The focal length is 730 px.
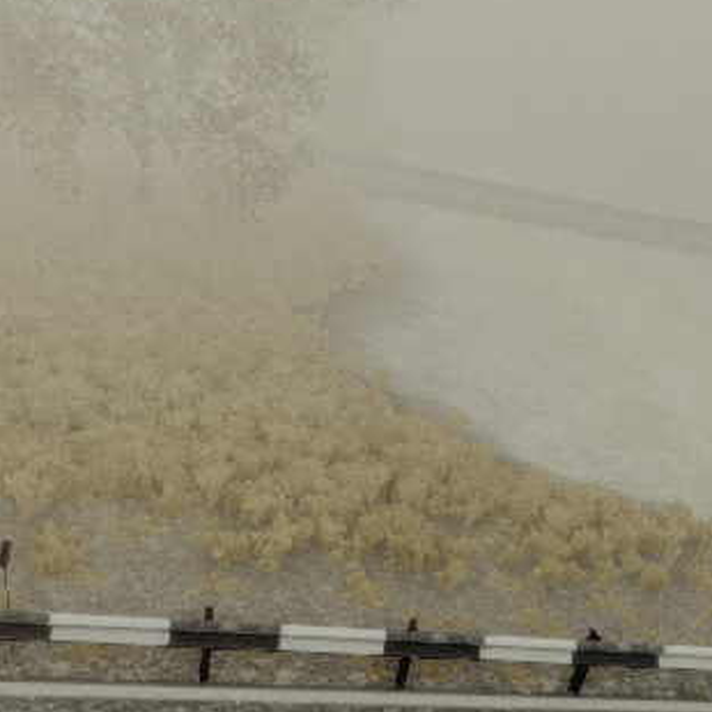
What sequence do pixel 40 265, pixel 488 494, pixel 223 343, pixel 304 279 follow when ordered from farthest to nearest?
pixel 304 279 > pixel 40 265 > pixel 223 343 > pixel 488 494

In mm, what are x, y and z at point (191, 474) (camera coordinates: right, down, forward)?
(-2409, 1831, 11255)

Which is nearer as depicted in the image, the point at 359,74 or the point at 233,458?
the point at 233,458

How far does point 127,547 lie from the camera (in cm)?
917

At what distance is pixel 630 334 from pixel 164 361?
49.1 ft

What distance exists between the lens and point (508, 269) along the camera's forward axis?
1073 inches

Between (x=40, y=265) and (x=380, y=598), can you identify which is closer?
(x=380, y=598)

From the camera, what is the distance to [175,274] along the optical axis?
19.0m

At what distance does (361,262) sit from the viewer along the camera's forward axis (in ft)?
73.1

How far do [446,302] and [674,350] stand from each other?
23.8 ft

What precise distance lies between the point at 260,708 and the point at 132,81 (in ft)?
61.0

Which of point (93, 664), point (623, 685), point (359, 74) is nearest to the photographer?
point (93, 664)

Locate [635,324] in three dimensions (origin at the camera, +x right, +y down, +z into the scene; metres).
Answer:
(9.30, -0.97, 23.71)

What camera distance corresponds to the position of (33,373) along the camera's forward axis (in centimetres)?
1272

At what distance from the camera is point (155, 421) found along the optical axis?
1185cm

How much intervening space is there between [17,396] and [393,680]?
752cm

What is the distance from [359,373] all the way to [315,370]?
1.47 m

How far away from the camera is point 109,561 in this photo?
889 centimetres

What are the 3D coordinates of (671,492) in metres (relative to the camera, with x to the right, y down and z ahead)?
(6.01, 2.60, 13.15)

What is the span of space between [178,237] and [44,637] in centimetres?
1513

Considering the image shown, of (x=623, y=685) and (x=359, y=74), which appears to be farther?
(x=359, y=74)

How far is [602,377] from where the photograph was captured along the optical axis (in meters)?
18.5

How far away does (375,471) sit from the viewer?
10.9m
